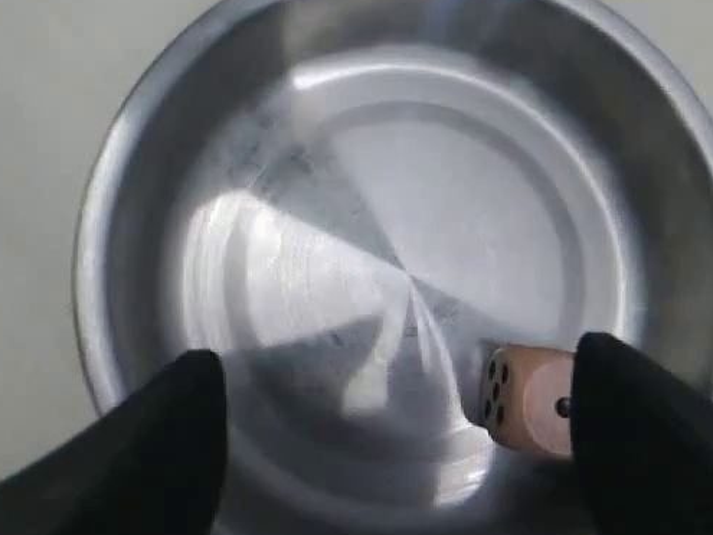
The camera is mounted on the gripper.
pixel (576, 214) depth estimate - 23.9 centimetres
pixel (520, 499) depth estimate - 22.0 centimetres
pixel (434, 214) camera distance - 23.9 centimetres
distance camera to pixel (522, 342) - 23.3 centimetres
